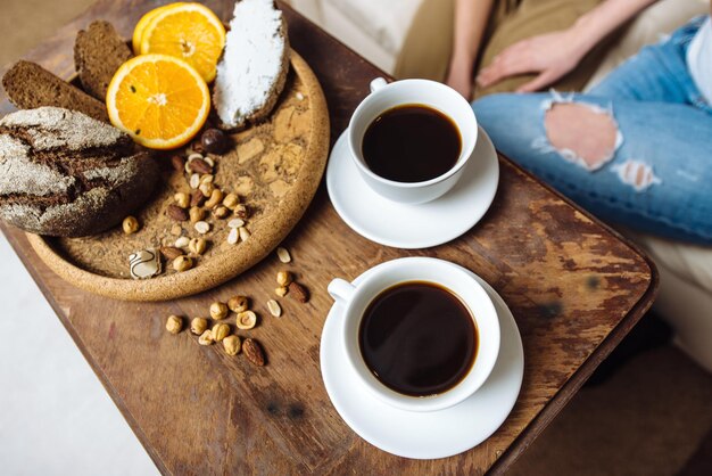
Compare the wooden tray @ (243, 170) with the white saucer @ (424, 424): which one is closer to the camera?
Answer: the white saucer
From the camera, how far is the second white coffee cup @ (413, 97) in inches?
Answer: 28.1in
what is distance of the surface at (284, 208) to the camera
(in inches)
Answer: 27.9in
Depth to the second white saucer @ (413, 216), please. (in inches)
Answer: 27.8in
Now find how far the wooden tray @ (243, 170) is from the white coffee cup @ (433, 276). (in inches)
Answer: 8.3in
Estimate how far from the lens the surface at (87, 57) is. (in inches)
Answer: 30.7in
